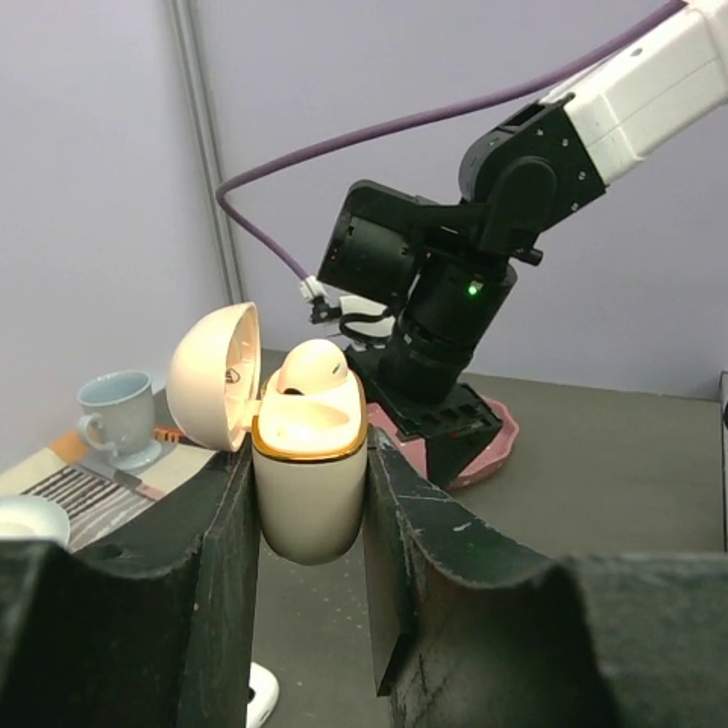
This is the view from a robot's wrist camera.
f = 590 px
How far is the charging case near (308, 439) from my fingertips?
0.040 m
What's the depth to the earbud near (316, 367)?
0.131 m
